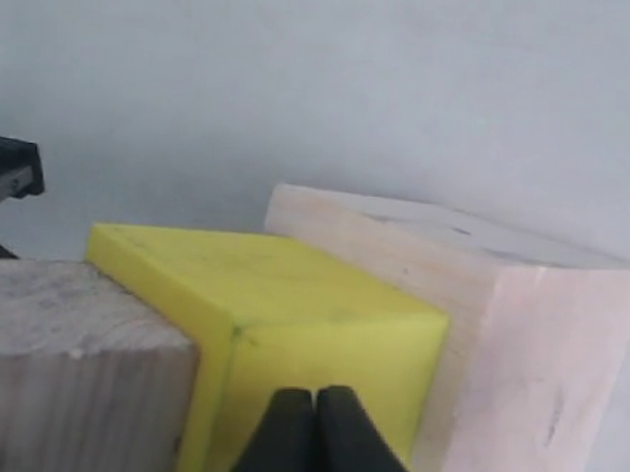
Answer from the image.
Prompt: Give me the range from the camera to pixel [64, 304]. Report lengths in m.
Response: about 0.119 m

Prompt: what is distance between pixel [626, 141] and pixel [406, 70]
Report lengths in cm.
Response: about 9.3 cm

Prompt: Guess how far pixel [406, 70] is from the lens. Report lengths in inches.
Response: about 10.8 in

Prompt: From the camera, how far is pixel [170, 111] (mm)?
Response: about 396 mm

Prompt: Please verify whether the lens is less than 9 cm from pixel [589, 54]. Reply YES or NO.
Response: NO

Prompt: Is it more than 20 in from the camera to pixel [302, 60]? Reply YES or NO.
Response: NO

